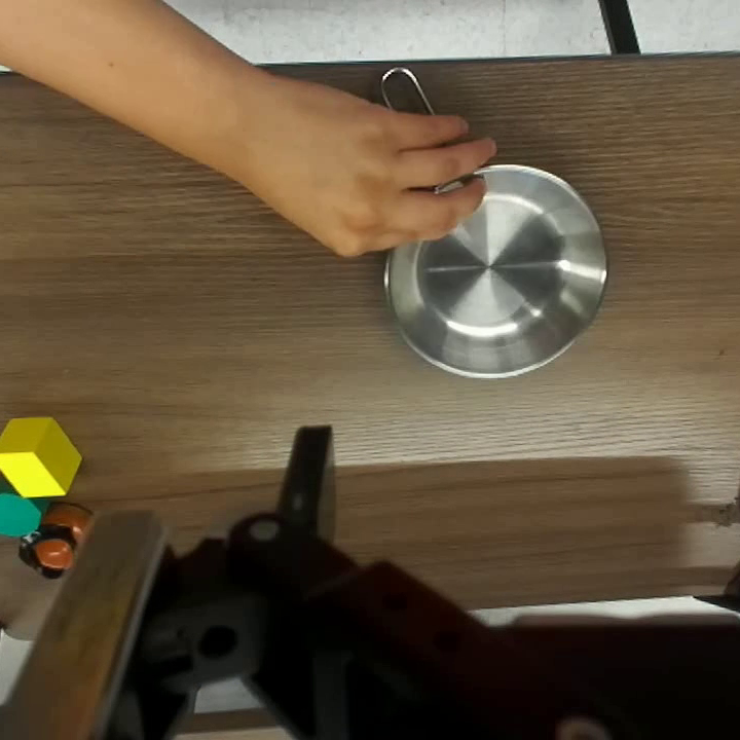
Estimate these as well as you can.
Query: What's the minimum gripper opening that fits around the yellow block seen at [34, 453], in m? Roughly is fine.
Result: 0.06 meters
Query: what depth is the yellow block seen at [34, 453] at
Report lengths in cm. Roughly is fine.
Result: 48 centimeters
